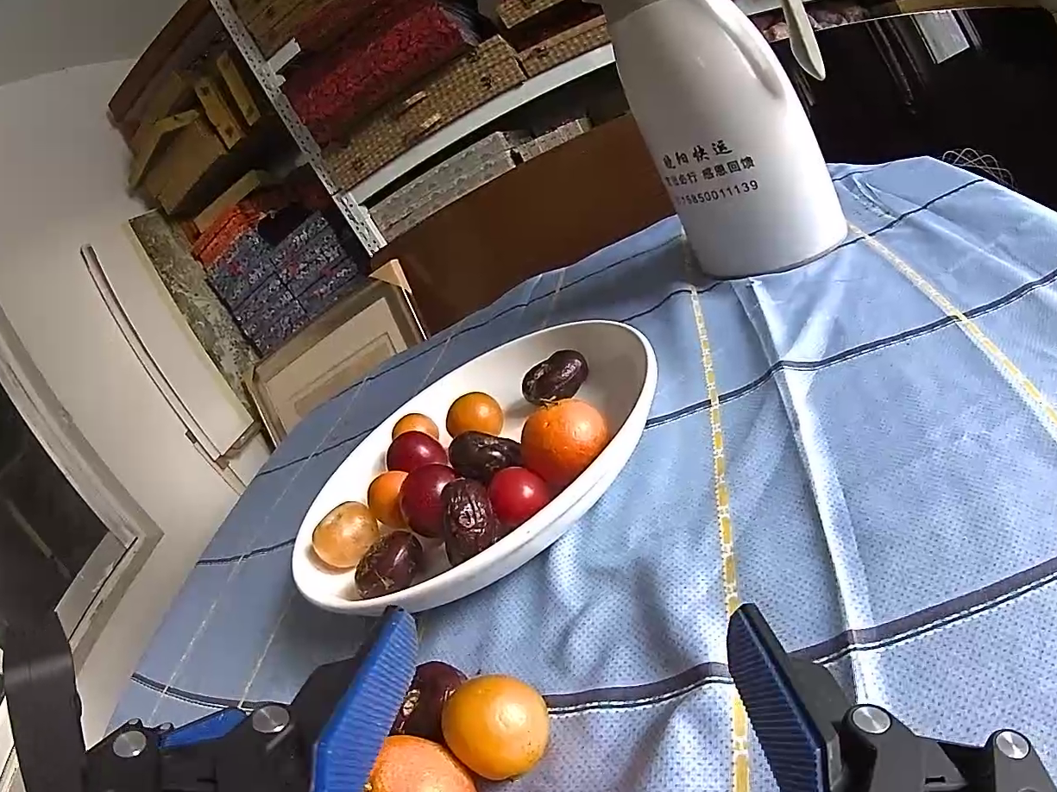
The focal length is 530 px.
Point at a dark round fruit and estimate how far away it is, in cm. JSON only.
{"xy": [424, 485], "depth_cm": 27.4}
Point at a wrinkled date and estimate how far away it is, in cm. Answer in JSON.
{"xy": [563, 372], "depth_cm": 34.3}
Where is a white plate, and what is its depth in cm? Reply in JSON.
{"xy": [620, 384], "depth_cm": 31.8}
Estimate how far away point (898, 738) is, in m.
0.07
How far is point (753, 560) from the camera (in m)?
0.19
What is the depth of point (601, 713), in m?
0.17
